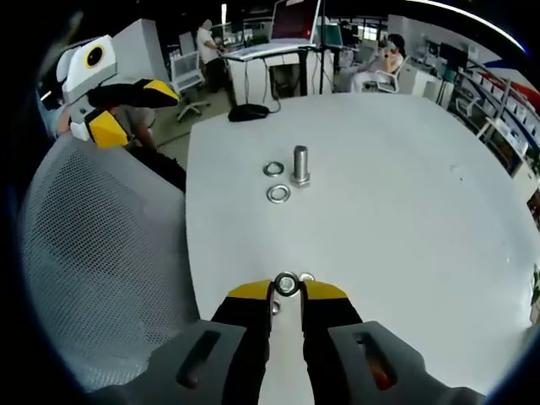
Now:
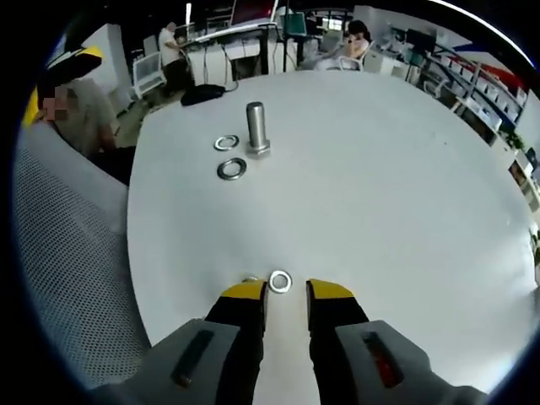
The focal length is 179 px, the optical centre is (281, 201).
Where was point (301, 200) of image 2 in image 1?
[329, 226]
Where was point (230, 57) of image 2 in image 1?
[269, 65]
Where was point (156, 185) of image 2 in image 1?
[212, 197]
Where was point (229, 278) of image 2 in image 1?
[272, 277]
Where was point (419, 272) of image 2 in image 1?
[409, 291]
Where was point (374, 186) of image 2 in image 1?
[386, 219]
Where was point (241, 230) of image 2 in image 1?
[283, 244]
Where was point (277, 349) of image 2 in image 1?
[297, 329]
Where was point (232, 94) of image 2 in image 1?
[275, 115]
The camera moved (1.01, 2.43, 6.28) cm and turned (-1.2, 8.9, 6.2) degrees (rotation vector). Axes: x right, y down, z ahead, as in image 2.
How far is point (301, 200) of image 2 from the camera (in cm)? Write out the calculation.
Match in image 1: (329, 226)
Lens distortion: small
With the camera's turn undone = (329, 226) rotated by (1.2, -8.9, -6.2) degrees = (302, 218)
Disparity in y = 218 - 200 = 18 px
Pixels from centre = 218 - 201 = 17 px
Depth = (focal length · move down - pixels from centre · move ahead) / disparity = (179 · 2.43 - 17 · 6.28) / 18 = (434.97 - 106.76) / 18 = 328.21 / 18 = 18.2 cm
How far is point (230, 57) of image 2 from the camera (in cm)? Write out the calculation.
Match in image 1: (269, 65)
Lens distortion: too large to triangulate
Estimated depth ≈ 131.5 cm
